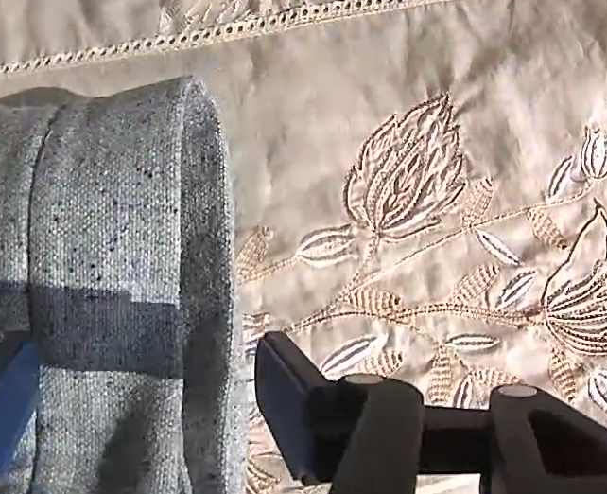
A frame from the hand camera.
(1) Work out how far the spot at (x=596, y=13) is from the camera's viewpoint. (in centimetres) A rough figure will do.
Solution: 26 cm
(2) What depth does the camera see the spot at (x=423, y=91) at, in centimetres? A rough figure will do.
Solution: 25 cm
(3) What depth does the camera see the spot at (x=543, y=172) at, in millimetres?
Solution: 242 mm
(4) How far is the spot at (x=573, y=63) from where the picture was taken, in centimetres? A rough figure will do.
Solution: 26 cm
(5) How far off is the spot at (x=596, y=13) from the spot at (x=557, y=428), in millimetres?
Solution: 227 mm
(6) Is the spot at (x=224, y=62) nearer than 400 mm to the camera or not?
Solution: yes
